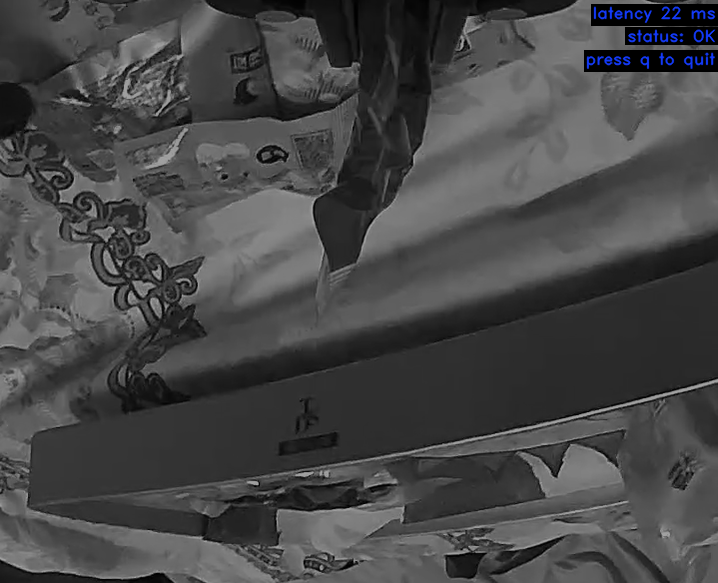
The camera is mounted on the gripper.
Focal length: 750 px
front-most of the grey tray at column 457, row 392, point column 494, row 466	the grey tray at column 457, row 392
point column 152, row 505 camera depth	40.0 centimeters
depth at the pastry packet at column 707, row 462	22.5 centimeters
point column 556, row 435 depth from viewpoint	37.4 centimeters
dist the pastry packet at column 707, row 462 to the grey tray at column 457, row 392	8.9 centimeters
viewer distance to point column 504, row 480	45.2 centimeters
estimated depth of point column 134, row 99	24.5 centimeters
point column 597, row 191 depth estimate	24.7 centimeters
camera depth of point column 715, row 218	21.7 centimeters
